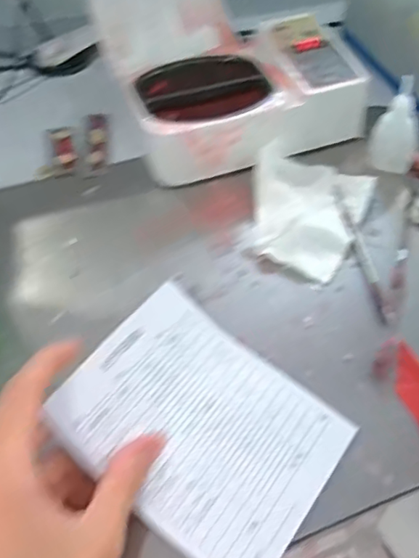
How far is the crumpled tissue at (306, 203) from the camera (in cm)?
41.9
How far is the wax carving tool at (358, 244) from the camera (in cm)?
40.1
